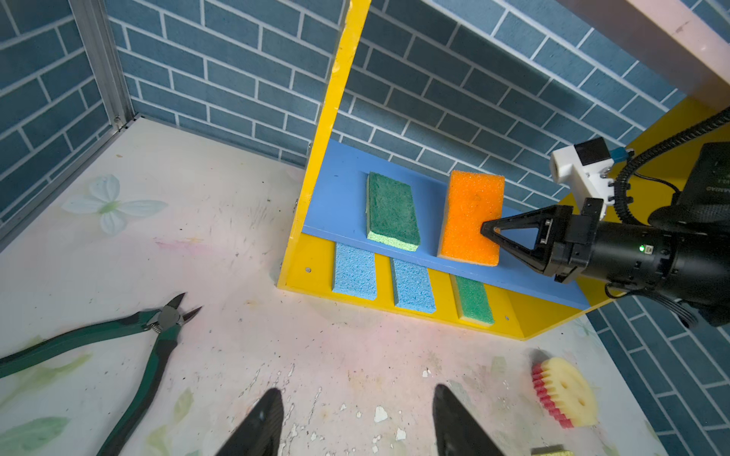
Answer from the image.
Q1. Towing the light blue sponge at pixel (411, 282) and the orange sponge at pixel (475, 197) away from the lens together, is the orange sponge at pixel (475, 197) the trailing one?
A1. Yes.

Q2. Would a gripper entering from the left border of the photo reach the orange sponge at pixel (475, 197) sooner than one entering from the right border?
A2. No.

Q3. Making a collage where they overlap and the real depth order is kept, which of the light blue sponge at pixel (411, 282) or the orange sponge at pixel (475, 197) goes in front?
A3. The orange sponge.

